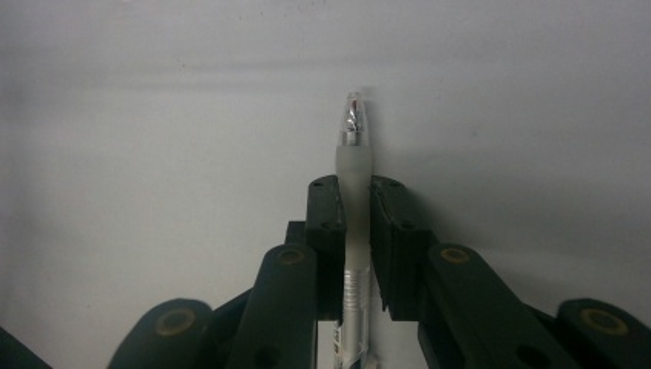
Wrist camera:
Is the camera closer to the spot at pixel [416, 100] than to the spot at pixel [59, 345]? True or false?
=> true
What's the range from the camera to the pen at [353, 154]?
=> 0.091 meters
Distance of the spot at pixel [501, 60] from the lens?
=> 0.088 meters
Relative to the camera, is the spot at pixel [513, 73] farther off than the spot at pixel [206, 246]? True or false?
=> false
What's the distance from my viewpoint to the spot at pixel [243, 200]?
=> 0.138 meters
